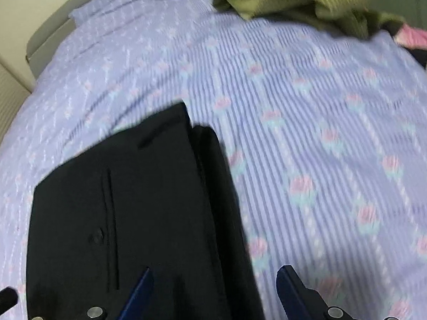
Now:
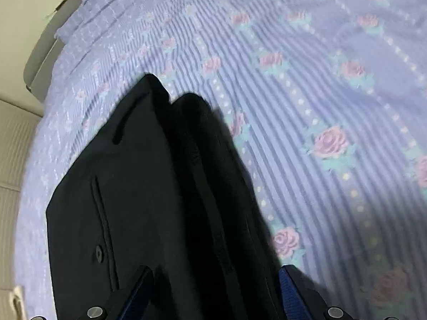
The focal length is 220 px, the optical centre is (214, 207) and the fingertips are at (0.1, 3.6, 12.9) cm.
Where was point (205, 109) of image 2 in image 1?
[214, 140]
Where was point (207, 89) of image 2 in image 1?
[215, 123]
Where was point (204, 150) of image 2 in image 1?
[209, 172]
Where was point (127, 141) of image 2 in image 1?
[155, 150]
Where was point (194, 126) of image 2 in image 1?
[204, 152]
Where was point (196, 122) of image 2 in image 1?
[207, 149]
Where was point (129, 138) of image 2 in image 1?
[158, 148]
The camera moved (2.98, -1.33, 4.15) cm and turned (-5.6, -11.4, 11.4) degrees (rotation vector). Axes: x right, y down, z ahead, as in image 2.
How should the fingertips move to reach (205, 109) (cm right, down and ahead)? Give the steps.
Match in image 1: (214, 140)
Lens distortion: small
With the camera's turn undone = (214, 140) rotated by (5.6, 11.4, -11.4) degrees = (243, 112)
Parallax in x = 243 - 205 = 38 px
Pixels from centre = 243 - 214 = 29 px
Depth = (focal length * move right - pixels from centre * move ahead) / parallax = (220 * 2.98 - 29 * 4.15) / 38 = (655.6 - 120.35) / 38 = 535.25 / 38 = 14.1 cm
Right of the camera ≈ -0.6 cm
Down from the camera ≈ -6.8 cm
From the fingertips = (right, down, depth) - fingertips = (-0.6, -6.8, 14.1) - (0.1, 3.6, 12.9) = (-0.7, -10.4, 1.2) cm
If I closed now, would that point be between the fingertips? no
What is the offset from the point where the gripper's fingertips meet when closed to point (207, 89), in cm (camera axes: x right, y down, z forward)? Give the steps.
Match in image 1: (215, 123)
Lens distortion: noticeable, but triangulation still works here
With the camera's turn undone = (215, 123) rotated by (5.6, 11.4, -11.4) degrees = (240, 93)
Parallax in x = 240 - 207 = 33 px
Pixels from centre = 240 - 214 = 26 px
Depth = (focal length * move right - pixels from centre * move ahead) / parallax = (220 * 2.98 - 26 * 4.15) / 33 = (655.6 - 107.9) / 33 = 547.7 / 33 = 16.6 cm
Right of the camera ≈ -0.6 cm
Down from the camera ≈ -10.0 cm
From the fingertips = (right, down, depth) - fingertips = (-0.6, -10.0, 16.6) - (0.1, 3.6, 12.9) = (-0.7, -13.6, 3.7) cm
If I closed now, would that point be between the fingertips? no
